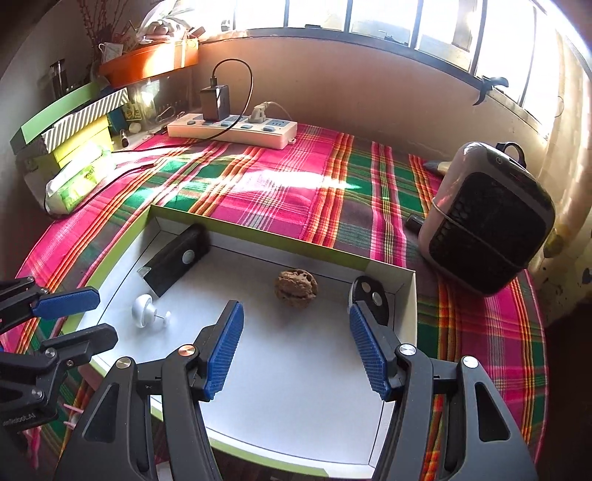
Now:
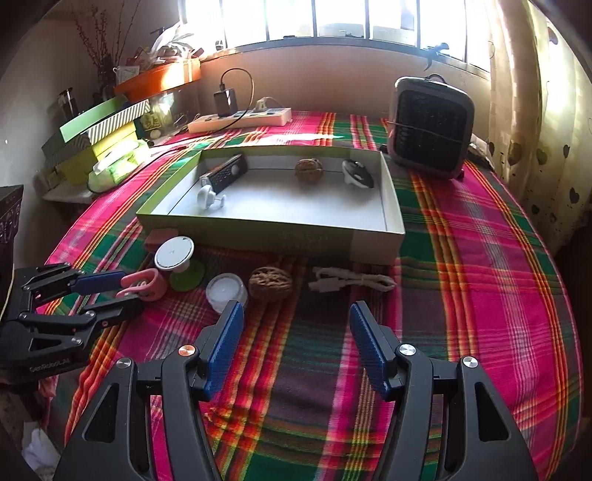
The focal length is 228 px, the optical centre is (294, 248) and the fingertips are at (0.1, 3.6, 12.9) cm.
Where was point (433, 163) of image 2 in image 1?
[473, 280]
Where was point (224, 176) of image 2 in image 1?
[172, 268]
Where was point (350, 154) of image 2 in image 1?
[367, 266]
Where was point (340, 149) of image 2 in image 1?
[352, 257]
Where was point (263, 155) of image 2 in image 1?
[233, 236]
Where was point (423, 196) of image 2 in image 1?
[446, 336]
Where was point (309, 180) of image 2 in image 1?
[293, 307]
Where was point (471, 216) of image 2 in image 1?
[490, 363]
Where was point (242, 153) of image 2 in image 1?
[203, 227]
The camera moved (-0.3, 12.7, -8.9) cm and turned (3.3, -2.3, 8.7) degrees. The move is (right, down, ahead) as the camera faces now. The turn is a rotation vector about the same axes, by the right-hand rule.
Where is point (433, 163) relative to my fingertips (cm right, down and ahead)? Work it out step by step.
Match in image 1: (473, 280)
Lens distortion: too large to triangulate
Depth ≈ 24.8 cm
Right of the camera ≈ 18.6 cm
Down from the camera ≈ -11.3 cm
Offset = (right, down, depth) − fingertips = (18.6, -11.3, 24.8) − (0.1, 3.6, 12.9) = (18.5, -14.9, 11.9) cm
If I closed now, would that point be between the fingertips? no
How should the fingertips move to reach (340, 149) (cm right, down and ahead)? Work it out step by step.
Match in image 1: (352, 257)
Lens distortion: too large to triangulate
Depth ≈ 24.9 cm
Right of the camera ≈ 5.4 cm
Down from the camera ≈ -11.7 cm
Offset = (right, down, depth) − fingertips = (5.4, -11.7, 24.9) − (0.1, 3.6, 12.9) = (5.3, -15.3, 12.0) cm
If I closed now, would that point be between the fingertips? no
